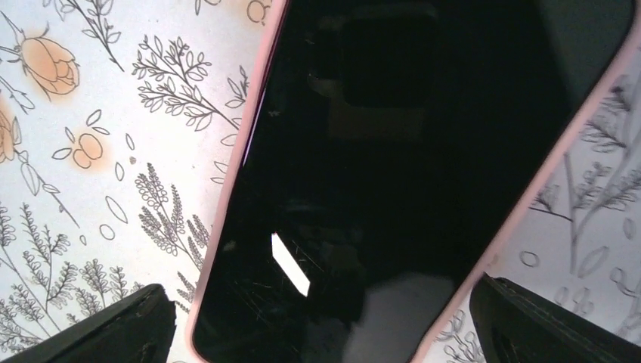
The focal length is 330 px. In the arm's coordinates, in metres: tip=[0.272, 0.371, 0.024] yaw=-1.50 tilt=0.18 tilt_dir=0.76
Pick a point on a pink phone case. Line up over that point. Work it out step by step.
Pink phone case: pixel (615, 69)
Going straight down, the gripper lands at: (333, 276)
Offset right in the image ~ 0.069 m
Offset up in the image ~ 0.062 m
Image right, in the arm's axes = (cos(yaw), sin(yaw)) = (cos(-1.50), sin(-1.50)) = (0.071, -0.997)
Image up, in the arm's axes = (-sin(yaw), cos(yaw)) = (0.997, 0.071)
Move = offset right * image right + offset up * image up = 0.069 * (0.071, -0.997) + 0.062 * (0.997, 0.071) = (0.067, -0.064) m
Target = tip + move = (0.272, 0.371) + (0.067, -0.064) = (0.339, 0.307) m
Length of the move = sqrt(0.067**2 + (-0.064)**2) = 0.093 m
Lined up before the move (within 0.02 m)? 0.093 >= 0.02, so no
